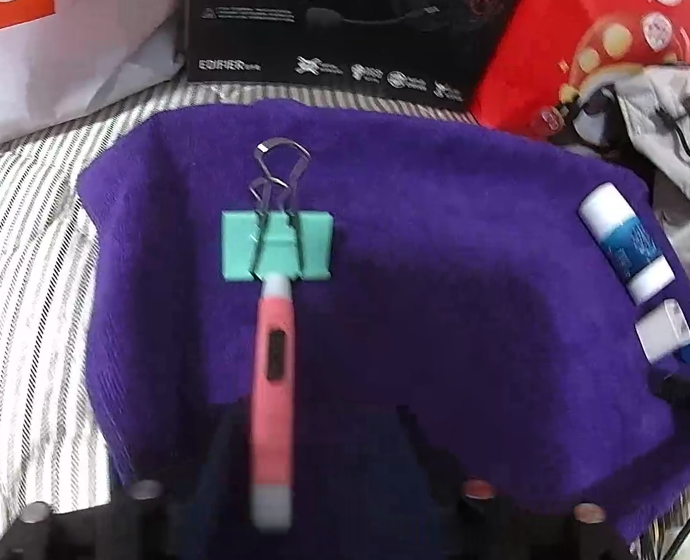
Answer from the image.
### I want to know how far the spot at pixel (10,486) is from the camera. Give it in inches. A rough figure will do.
3 inches

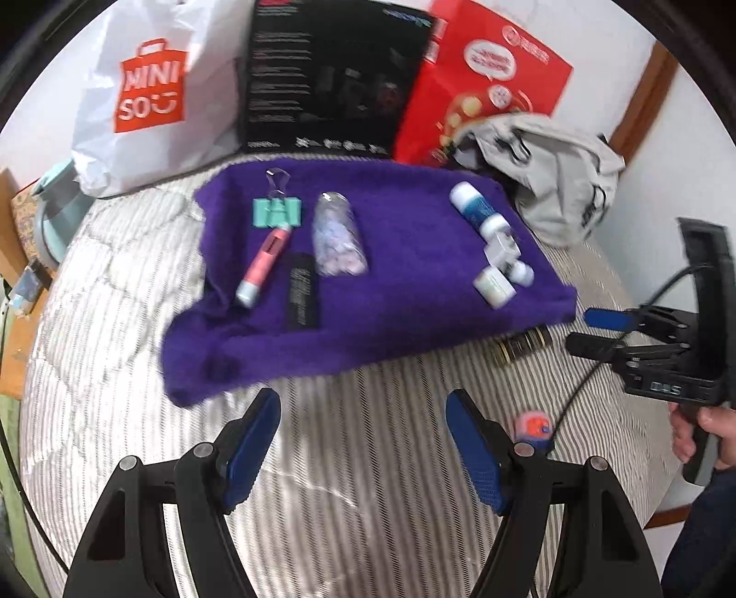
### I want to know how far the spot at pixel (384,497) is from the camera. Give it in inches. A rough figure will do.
6 inches

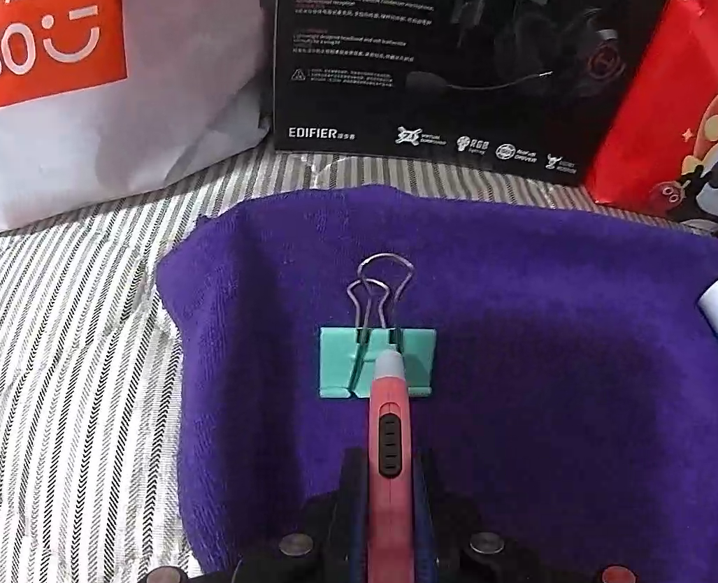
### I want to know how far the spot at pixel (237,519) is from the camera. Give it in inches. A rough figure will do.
4 inches

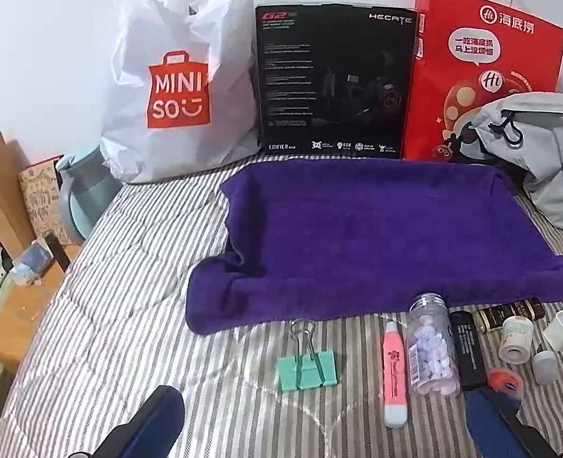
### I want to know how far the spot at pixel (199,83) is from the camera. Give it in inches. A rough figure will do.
15 inches

